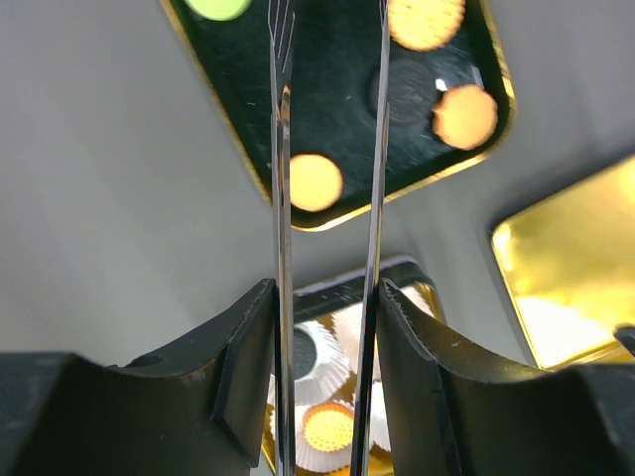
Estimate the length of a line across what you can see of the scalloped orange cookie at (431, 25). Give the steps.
Real span ≈ 4.6 cm
Edges: (390, 25), (459, 25)
Span in pixels = 459 - 390 = 69 px
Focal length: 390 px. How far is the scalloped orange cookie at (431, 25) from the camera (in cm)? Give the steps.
Depth = focal length * real span / span in pixels = 390 * 4.6 / 69 = 26.0 cm
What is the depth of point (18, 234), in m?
0.306
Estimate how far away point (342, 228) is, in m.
0.309
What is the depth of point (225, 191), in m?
0.298
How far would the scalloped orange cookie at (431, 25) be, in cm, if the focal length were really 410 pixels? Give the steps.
Depth = focal length * real span / span in pixels = 410 * 4.6 / 69 = 27.3 cm
